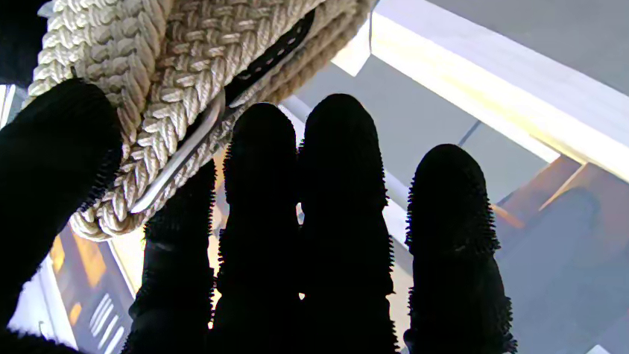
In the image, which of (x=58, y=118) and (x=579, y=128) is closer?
(x=58, y=118)

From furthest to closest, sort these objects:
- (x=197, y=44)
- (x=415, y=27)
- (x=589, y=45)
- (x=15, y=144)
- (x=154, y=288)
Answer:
1. (x=415, y=27)
2. (x=589, y=45)
3. (x=154, y=288)
4. (x=197, y=44)
5. (x=15, y=144)

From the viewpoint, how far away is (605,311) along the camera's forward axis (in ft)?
1.066

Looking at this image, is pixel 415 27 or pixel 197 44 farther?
pixel 415 27

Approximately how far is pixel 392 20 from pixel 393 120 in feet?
0.356

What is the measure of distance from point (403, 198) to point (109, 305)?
1.718 feet

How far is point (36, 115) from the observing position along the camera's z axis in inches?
2.89

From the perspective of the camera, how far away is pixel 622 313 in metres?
0.321

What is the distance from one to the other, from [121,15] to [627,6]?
1.296ft

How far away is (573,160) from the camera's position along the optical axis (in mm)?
347

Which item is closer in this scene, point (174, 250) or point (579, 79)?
point (174, 250)

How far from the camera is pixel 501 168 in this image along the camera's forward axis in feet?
1.217

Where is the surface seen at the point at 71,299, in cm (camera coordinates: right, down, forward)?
(-45.5, 23.1, 71.6)

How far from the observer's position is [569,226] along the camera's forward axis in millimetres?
342

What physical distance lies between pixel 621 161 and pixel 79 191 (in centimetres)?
37.5

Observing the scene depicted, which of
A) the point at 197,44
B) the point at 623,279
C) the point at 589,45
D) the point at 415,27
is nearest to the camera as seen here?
the point at 197,44

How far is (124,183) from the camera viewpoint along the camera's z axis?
10.2 centimetres

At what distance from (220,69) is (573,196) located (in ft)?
1.094

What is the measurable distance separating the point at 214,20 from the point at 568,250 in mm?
340

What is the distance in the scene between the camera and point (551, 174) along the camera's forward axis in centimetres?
35.3

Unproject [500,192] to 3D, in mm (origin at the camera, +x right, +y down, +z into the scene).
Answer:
(154, 13, 369)

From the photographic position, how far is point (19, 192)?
0.061m

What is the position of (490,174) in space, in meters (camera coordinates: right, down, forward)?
(0.148, -0.002, 0.375)
